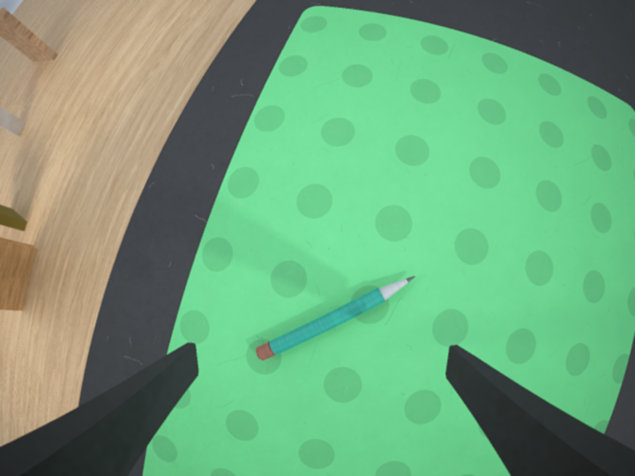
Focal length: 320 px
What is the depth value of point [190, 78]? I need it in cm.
Approximately 98 centimeters

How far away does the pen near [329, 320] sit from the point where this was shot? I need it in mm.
Approximately 168 millimeters

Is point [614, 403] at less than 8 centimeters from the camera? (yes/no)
No

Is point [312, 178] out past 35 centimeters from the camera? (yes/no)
No

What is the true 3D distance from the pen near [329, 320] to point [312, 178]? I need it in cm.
Approximately 8 centimeters

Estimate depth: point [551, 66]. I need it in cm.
Approximately 19 centimeters

